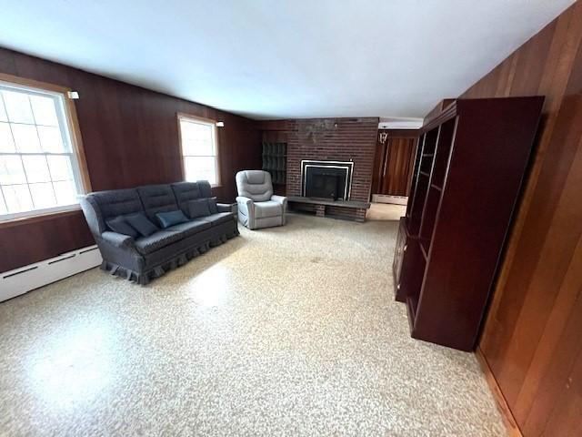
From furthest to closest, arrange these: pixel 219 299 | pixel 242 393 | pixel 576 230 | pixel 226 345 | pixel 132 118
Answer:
pixel 132 118
pixel 219 299
pixel 226 345
pixel 242 393
pixel 576 230

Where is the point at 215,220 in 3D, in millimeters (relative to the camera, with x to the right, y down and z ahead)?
(-1157, 35, 3402)

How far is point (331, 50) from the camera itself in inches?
72.7

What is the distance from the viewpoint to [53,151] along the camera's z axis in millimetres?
2441

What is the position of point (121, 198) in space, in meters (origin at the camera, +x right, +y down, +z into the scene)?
(-2.13, -0.25, 2.80)

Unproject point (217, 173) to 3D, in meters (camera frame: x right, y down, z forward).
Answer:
(-1.58, -0.97, 4.82)

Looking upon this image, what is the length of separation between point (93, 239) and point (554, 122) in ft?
14.0

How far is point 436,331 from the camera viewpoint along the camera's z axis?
1.73 meters

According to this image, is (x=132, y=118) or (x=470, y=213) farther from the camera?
(x=132, y=118)

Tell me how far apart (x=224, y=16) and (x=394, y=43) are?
1241 mm

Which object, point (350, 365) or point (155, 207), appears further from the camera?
point (155, 207)

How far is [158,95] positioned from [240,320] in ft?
11.6

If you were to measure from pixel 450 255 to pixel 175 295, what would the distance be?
8.08 ft

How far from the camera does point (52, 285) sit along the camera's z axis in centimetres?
239

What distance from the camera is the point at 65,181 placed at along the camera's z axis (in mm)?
2588

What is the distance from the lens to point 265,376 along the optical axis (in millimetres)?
1461

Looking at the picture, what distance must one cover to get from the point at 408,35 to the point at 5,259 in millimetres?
3976

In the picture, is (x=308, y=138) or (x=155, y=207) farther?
(x=308, y=138)

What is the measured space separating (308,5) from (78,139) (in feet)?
9.37

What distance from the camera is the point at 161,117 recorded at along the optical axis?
3.50m

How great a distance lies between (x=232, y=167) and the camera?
17.2ft

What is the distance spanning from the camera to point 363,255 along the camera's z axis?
132 inches

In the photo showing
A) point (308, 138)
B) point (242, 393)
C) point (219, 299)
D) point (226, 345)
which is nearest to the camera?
point (242, 393)
